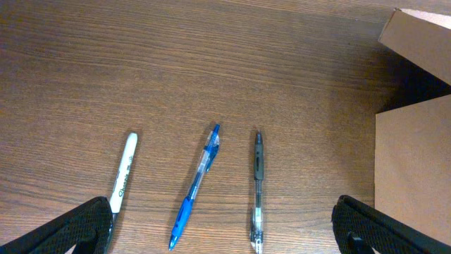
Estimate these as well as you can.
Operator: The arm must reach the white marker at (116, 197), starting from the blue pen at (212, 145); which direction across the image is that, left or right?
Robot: left
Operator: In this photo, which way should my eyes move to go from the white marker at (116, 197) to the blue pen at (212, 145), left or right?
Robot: right
